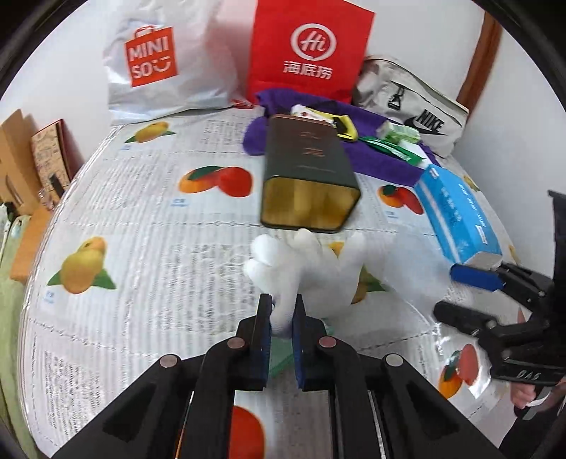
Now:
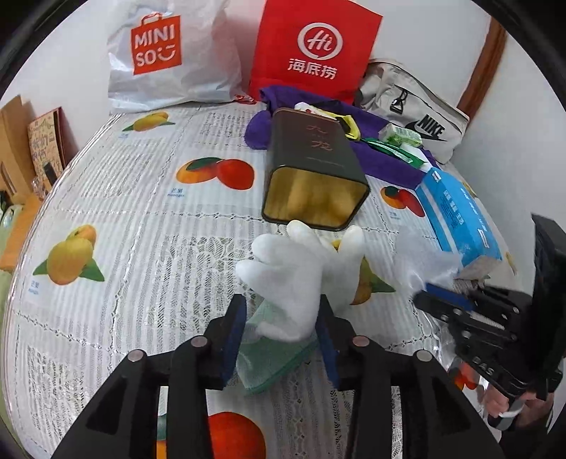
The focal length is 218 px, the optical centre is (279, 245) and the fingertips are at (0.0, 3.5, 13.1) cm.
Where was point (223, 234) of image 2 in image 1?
[224, 241]
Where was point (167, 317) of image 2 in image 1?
[175, 319]
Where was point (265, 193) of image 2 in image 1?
[262, 201]
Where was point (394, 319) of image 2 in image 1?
[390, 317]
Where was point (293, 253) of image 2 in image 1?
[288, 258]
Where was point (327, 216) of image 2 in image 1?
[322, 219]
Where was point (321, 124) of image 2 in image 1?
[314, 129]
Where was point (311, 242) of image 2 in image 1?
[304, 247]
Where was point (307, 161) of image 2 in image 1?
[299, 170]
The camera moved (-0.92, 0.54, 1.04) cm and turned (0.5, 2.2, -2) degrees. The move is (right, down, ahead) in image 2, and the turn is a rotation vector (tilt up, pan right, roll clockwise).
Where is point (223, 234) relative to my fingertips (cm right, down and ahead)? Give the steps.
Match in image 1: (224, 241)
Lens distortion: small
Without the rotation = (224, 241) rotated by (-0.5, -2.2, 2) degrees = (215, 241)
Shift in x = 215 − 223 = -8 px, too small to triangulate
Depth by eye ≈ 17.4 cm
Right of the camera = (x − centre x) × depth / focal length = (223 − 279) × 17.4 / 218 = -4.5 cm
Down from the camera = (y − centre y) × depth / focal length = (234 − 245) × 17.4 / 218 = -0.9 cm
Offset = (right, down, depth) − fingertips = (-4.5, -0.9, 17.4) − (0.0, 3.5, 13.1) = (-4.5, -4.4, 4.3) cm
If I closed now, would that point be between the fingertips? no
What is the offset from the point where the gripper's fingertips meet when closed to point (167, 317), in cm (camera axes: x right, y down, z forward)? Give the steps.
Match in image 1: (175, 319)
Lens distortion: too large to triangulate
Depth by eye ≈ 12.6 cm
Right of the camera ≈ -7.4 cm
Down from the camera ≈ 4.8 cm
Offset = (right, down, depth) − fingertips = (-7.4, 4.8, 12.6) − (0.0, 3.5, 13.1) = (-7.4, 1.3, -0.5) cm
If I closed now, would that point be between the fingertips? no
